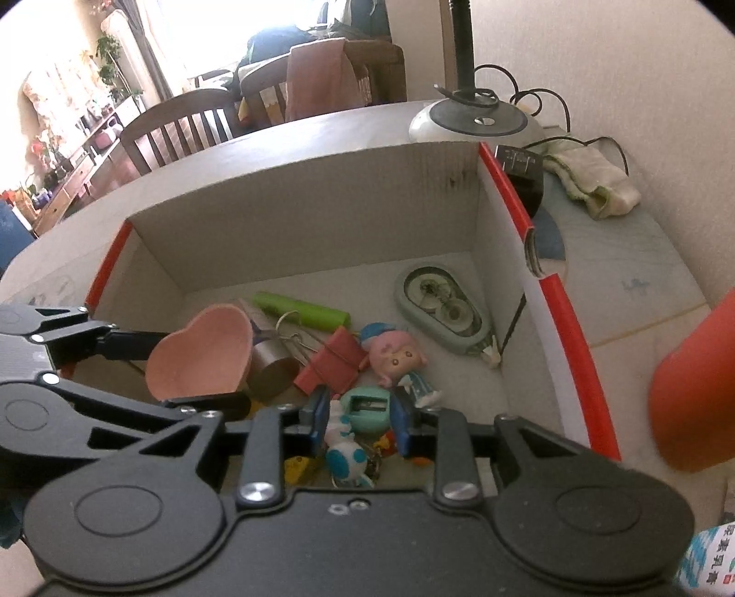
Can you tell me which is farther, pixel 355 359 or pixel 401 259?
pixel 401 259

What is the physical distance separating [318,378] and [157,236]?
177 mm

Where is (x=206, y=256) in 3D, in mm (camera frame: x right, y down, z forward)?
(-132, -49, 266)

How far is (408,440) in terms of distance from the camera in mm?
94

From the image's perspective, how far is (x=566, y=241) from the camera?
0.886 feet

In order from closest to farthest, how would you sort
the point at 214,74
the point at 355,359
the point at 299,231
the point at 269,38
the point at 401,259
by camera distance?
the point at 355,359
the point at 299,231
the point at 401,259
the point at 269,38
the point at 214,74

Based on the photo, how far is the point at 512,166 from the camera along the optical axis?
27.5 centimetres

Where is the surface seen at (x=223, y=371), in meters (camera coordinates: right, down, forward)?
(-0.078, 0.033, 0.181)

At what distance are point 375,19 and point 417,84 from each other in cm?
49.9

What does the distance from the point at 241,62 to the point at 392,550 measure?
91.66 inches

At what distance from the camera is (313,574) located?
3.8 cm

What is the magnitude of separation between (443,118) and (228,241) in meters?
0.294

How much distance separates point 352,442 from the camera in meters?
0.184

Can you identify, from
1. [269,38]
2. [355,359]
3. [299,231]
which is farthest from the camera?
[269,38]

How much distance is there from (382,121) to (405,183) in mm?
283

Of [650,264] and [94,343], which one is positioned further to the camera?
[650,264]

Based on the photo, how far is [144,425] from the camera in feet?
0.346

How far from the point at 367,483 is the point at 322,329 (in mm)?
116

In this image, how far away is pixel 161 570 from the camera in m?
0.032

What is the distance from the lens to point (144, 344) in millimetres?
178

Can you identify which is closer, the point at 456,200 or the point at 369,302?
the point at 456,200

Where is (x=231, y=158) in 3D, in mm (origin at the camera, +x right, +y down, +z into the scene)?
(-196, -233, 452)

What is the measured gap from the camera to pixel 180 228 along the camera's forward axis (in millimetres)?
238
